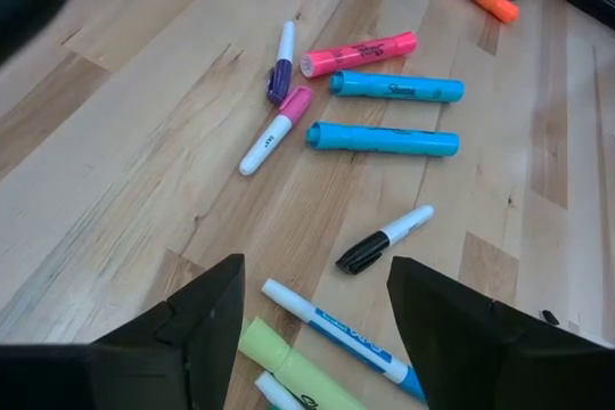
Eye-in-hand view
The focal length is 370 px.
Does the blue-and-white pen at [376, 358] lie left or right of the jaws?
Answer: right
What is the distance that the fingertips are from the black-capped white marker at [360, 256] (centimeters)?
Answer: approximately 11.6 cm
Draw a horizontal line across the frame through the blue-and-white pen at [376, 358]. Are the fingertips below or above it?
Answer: above
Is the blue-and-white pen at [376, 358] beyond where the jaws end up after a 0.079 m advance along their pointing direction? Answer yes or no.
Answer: no
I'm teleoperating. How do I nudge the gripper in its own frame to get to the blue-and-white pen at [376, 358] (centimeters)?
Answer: right 3.8 cm, down 8.7 cm and forward 6.1 cm
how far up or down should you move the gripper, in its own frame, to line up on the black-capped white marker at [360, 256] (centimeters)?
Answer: down 4.7 cm
